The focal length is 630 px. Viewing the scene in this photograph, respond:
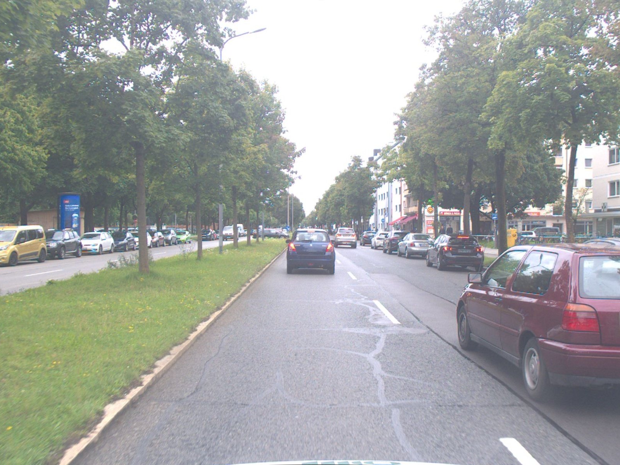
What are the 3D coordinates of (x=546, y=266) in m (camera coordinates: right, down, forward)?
(2.27, 0.31, 5.98)

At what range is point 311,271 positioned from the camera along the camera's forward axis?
21126 millimetres

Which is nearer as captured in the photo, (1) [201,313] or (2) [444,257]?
(1) [201,313]

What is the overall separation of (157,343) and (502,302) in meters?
3.86

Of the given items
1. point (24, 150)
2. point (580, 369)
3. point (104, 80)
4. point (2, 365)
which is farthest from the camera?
point (24, 150)

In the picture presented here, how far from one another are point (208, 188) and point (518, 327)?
18.9 meters

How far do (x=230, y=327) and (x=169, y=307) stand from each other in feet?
3.71

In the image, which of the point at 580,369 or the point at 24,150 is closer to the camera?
the point at 580,369

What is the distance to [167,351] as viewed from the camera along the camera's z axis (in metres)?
7.12

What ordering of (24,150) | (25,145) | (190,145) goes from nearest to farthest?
(190,145) → (24,150) → (25,145)

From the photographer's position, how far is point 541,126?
17.8 meters

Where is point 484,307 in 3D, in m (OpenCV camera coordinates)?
(2.06, 0.84, 7.39)

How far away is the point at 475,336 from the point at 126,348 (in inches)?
164

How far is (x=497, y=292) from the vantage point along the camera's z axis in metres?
7.02

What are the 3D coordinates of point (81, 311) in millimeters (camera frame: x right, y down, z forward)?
(-3540, 1170, 9770)

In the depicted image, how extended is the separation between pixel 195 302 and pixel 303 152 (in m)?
24.8

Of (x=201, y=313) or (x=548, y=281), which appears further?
(x=201, y=313)

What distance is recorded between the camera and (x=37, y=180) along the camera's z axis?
4348cm

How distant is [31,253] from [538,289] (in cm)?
2922

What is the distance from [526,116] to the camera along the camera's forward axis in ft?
59.7

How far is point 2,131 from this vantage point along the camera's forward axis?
120ft

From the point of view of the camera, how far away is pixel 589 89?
19.0 m

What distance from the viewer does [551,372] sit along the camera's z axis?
544 centimetres
